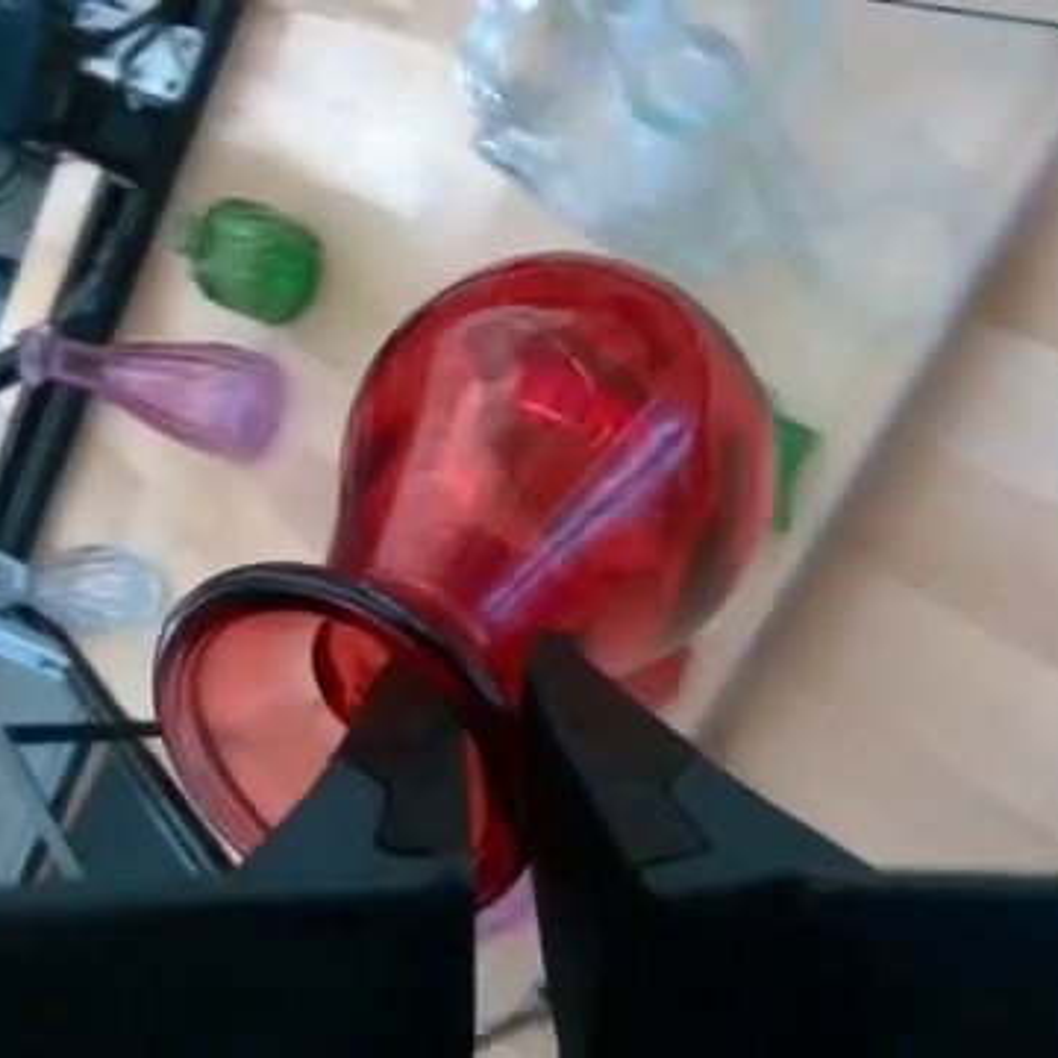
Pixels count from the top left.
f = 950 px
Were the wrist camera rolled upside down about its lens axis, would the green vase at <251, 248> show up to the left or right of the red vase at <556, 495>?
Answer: Right
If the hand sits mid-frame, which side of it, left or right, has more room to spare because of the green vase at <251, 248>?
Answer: Right
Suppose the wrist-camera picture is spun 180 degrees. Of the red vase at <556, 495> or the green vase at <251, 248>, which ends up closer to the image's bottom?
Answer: The green vase
